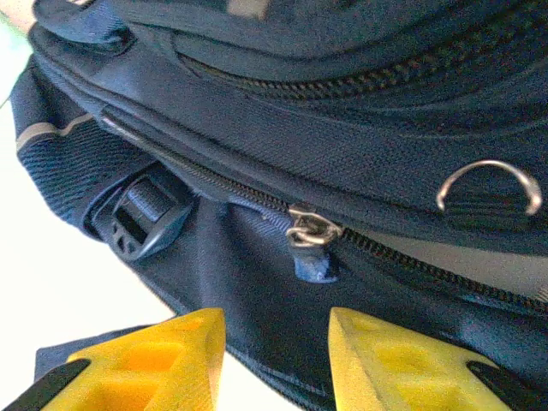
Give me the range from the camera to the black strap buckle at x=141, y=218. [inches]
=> about 5.5 inches
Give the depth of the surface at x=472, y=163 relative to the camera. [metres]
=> about 0.065 metres
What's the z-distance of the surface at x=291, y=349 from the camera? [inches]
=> about 4.1 inches
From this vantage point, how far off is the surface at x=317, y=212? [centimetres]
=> about 8.9 centimetres
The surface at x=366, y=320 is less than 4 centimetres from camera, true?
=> no
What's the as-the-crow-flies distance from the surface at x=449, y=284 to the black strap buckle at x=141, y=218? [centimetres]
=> about 11.5 centimetres
